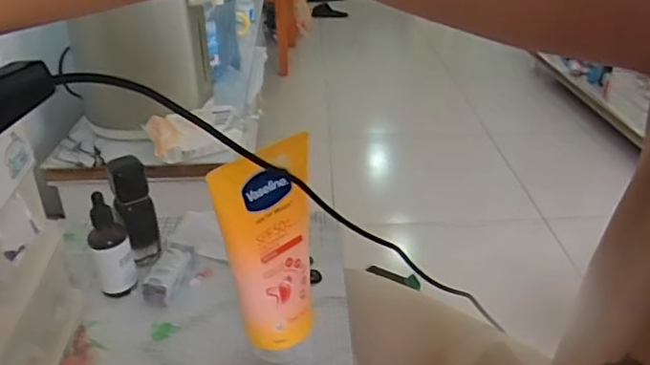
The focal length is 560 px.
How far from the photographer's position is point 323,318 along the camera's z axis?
53.2 centimetres

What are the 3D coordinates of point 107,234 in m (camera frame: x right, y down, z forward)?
(-0.208, 0.050, 0.536)

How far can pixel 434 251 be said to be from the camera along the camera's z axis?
1.714 metres

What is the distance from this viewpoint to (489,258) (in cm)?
170.5

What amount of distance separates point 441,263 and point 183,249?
1241 mm

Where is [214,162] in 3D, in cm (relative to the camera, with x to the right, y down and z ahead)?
(-19.8, -3.5, 100.5)

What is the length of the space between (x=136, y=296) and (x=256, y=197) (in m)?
0.222

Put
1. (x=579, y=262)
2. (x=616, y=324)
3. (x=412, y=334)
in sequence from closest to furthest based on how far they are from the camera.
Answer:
(x=616, y=324) < (x=412, y=334) < (x=579, y=262)

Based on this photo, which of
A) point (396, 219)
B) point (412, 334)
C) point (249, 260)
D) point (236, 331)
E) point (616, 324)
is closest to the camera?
point (616, 324)

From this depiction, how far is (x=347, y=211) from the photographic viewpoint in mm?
2366

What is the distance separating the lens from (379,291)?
2.169ft

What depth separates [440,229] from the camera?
1.726m

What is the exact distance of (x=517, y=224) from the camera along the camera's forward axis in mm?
1713

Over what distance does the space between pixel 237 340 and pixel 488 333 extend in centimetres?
28.1

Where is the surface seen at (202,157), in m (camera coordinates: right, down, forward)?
(-0.216, -0.045, 0.986)

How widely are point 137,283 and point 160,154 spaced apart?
446mm

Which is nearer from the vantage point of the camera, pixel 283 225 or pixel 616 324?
pixel 616 324

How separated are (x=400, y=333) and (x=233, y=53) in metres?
0.883

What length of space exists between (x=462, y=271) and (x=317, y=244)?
3.822 ft

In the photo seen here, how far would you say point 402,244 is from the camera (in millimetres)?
1696

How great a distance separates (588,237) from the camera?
168.2 centimetres

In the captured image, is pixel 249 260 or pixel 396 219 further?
pixel 396 219
